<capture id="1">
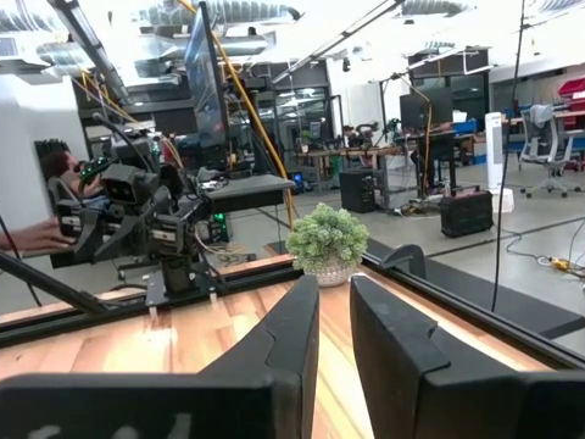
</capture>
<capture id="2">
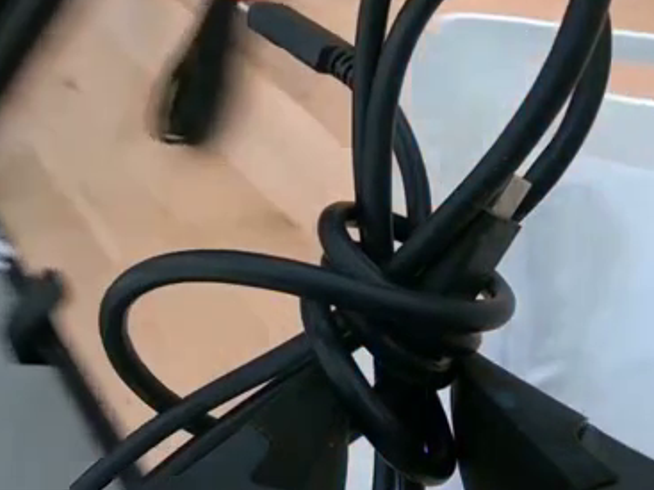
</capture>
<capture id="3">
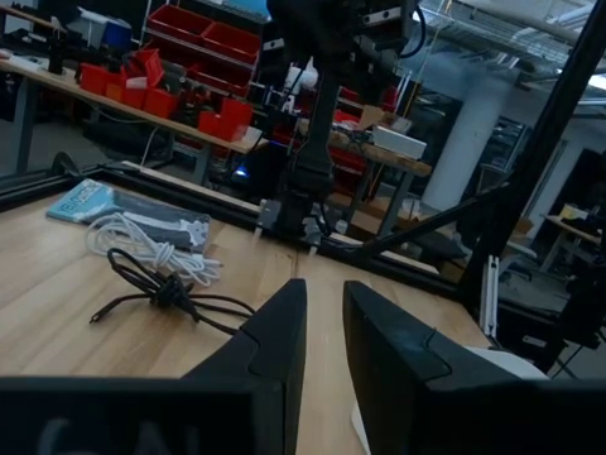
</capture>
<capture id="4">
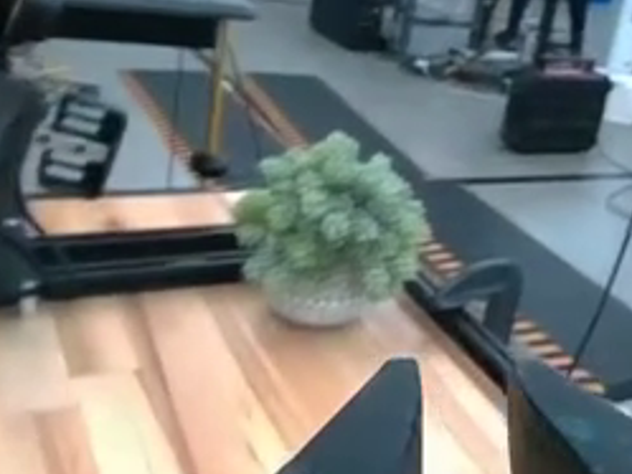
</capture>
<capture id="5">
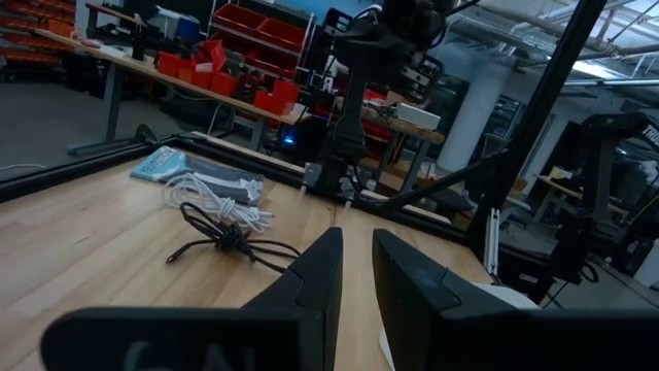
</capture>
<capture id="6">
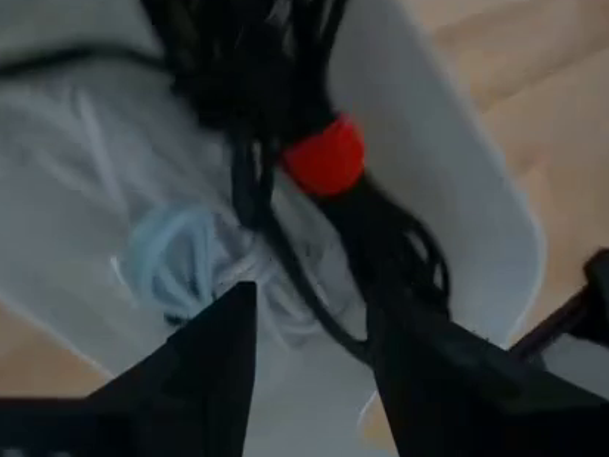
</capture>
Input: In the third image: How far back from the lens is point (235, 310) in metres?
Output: Estimated at 0.49m.
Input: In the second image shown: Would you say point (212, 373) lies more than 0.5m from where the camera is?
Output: No
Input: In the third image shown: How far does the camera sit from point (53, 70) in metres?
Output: Its depth is about 2.71m.
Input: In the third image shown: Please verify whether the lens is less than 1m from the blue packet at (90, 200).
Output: Yes
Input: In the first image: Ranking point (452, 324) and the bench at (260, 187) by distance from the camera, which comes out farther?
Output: The bench at (260, 187) sits farther back.
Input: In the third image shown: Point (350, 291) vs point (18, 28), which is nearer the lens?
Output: Point (350, 291) sits closer.
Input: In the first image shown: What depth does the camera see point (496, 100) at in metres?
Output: Close to 5.41m.
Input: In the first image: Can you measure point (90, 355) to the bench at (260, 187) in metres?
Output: About 0.72m apart.
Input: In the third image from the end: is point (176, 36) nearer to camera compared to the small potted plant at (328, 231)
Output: No
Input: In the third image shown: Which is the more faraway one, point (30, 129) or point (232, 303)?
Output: Farther: point (30, 129)
